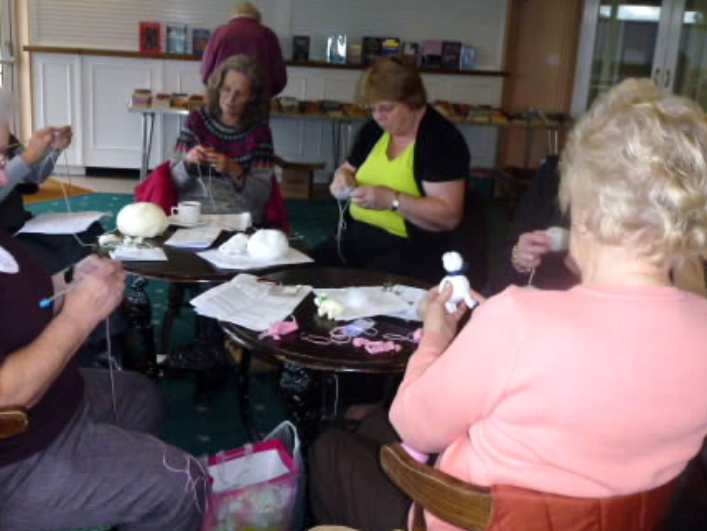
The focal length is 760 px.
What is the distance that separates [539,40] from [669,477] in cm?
757

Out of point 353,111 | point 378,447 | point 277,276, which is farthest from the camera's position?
point 353,111

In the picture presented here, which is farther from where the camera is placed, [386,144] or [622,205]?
[386,144]

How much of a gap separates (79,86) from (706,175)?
22.0ft

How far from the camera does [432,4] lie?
761 centimetres

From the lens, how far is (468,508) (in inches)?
44.3

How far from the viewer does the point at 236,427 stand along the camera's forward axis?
8.79 ft

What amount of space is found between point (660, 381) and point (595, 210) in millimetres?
261

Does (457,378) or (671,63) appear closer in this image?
(457,378)

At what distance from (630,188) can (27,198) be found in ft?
18.6

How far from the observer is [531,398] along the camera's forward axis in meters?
1.07

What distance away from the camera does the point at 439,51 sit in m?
7.67

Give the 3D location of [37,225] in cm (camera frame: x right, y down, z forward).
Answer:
(-111, -14, 269)

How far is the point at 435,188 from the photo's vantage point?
266 cm

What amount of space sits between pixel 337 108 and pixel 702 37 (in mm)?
4005

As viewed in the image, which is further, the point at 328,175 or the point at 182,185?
the point at 328,175

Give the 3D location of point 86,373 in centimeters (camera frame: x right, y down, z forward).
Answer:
(-66, 27, 188)

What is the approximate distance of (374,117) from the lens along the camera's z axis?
2.77 meters

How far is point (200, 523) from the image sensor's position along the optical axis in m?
1.59

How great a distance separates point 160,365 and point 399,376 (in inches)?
44.7

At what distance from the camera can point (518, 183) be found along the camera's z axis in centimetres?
659

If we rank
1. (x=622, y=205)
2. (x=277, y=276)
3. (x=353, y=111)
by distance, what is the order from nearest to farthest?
(x=622, y=205) → (x=277, y=276) → (x=353, y=111)

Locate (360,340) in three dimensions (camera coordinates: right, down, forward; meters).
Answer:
(0.02, 0.18, 1.82)
